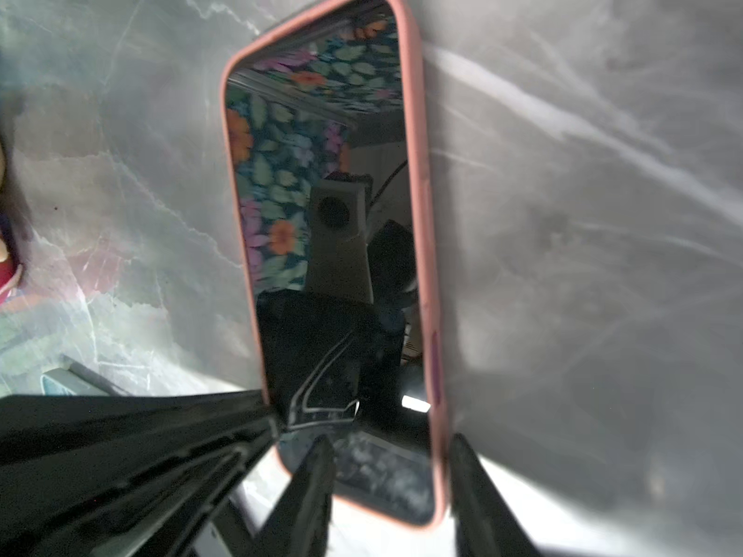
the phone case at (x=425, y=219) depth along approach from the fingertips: 0.9 in
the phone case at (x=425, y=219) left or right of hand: right
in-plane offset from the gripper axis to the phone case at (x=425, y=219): 0.5 in to the right / 2.4 in up
